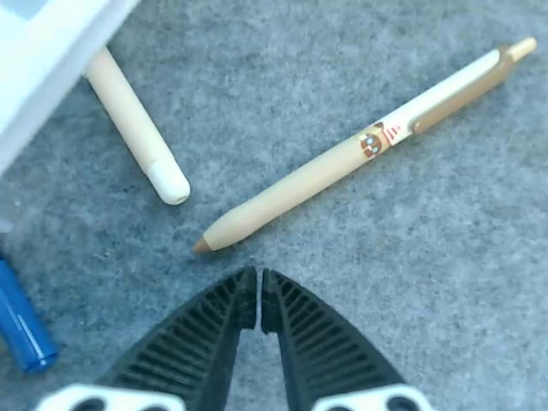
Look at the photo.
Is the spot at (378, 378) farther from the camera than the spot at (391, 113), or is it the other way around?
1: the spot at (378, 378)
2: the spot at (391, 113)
2
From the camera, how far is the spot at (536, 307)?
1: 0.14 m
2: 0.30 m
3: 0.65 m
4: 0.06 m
1
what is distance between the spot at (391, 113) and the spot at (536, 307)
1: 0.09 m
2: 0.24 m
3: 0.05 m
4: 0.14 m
1
